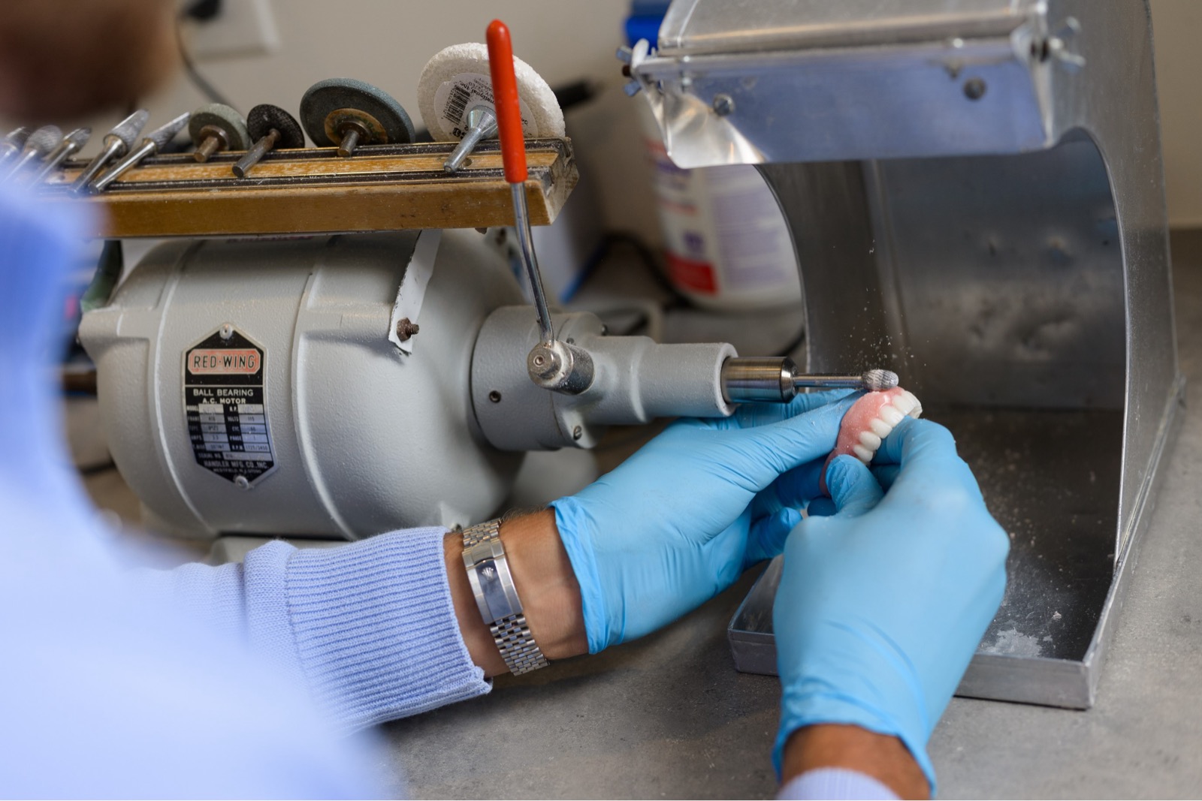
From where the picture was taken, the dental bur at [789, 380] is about 73.2 centimetres away.
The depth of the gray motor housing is 75.8 centimetres.
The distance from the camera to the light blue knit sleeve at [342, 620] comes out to 71.3 centimetres.
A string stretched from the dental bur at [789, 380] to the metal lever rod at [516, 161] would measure 15.9 centimetres.
